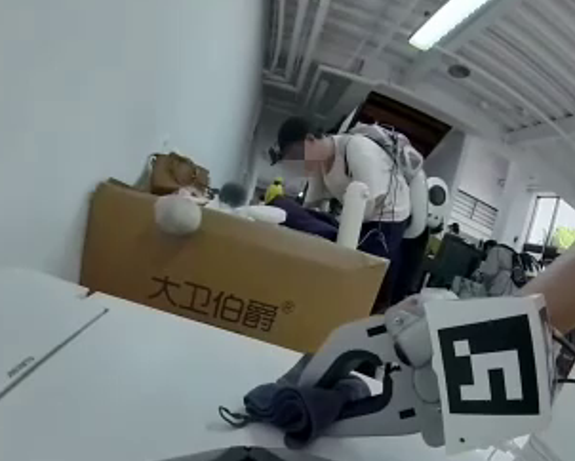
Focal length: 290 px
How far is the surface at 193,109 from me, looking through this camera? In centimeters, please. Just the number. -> 144.0
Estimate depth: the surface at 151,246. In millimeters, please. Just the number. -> 676
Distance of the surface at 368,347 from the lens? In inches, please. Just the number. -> 8.1
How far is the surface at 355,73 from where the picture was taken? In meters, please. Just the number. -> 3.646
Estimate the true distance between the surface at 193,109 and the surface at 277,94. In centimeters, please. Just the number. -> 326.2
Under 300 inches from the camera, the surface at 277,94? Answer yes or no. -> Yes
